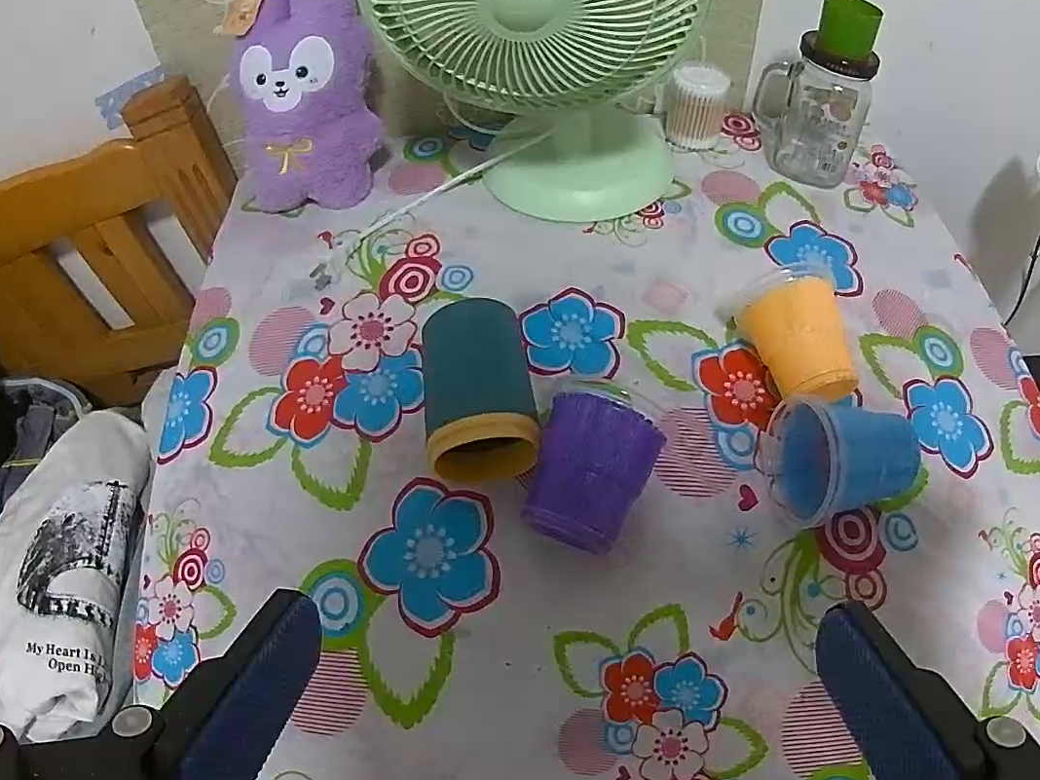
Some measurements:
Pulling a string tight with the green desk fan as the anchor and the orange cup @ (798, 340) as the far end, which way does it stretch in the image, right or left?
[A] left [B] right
[B] right
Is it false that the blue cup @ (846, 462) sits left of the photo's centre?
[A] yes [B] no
[A] yes
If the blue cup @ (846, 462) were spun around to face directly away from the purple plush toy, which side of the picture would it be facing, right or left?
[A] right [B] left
[A] right
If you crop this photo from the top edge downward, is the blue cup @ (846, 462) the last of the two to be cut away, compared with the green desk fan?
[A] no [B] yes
[B] yes
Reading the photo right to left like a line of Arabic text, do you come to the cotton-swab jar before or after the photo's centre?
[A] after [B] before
[B] before
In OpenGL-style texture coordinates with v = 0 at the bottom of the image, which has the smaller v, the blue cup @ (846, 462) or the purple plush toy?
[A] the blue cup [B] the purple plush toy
[A] the blue cup
